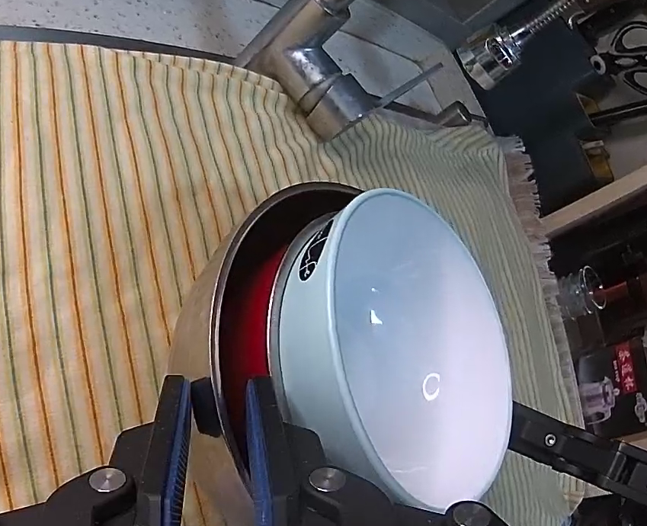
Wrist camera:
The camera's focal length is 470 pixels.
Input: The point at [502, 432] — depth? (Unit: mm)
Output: 165
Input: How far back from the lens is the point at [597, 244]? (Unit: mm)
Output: 541
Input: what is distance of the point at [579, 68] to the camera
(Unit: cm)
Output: 48.6
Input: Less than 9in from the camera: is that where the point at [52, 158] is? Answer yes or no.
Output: Yes.
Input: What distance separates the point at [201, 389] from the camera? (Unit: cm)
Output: 11.7
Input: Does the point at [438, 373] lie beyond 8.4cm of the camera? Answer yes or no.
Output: Yes.
